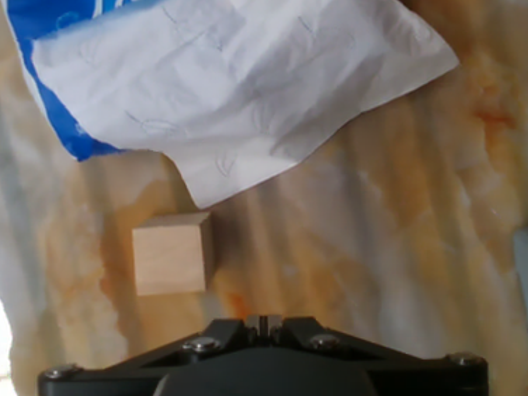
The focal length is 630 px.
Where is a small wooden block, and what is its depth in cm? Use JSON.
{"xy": [173, 239], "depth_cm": 27.4}
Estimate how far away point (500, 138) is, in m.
0.30
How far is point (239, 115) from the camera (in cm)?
26.1
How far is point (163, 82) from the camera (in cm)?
24.9
